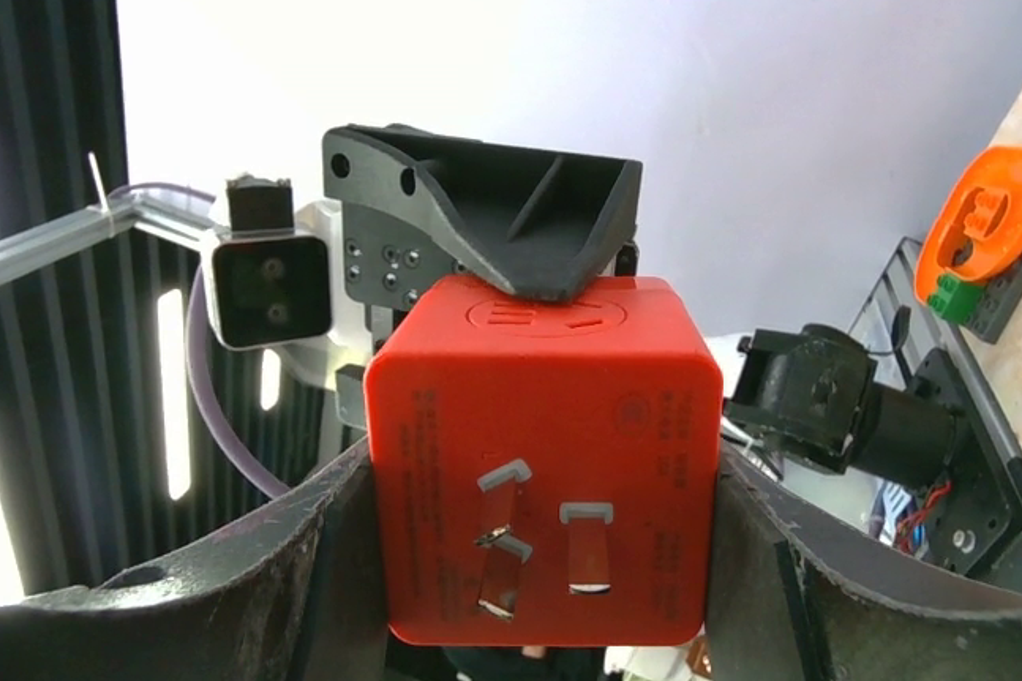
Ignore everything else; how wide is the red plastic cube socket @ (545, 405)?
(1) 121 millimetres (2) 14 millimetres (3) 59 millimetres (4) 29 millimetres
(3) 59 millimetres
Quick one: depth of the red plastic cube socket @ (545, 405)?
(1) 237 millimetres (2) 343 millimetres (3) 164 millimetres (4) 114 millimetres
(4) 114 millimetres
